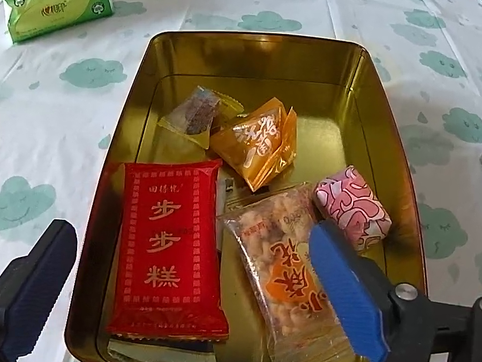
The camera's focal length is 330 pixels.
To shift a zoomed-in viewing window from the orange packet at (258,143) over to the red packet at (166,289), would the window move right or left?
Left.

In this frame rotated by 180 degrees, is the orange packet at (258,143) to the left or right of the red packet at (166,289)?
Left.

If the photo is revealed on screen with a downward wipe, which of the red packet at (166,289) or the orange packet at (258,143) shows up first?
The orange packet.

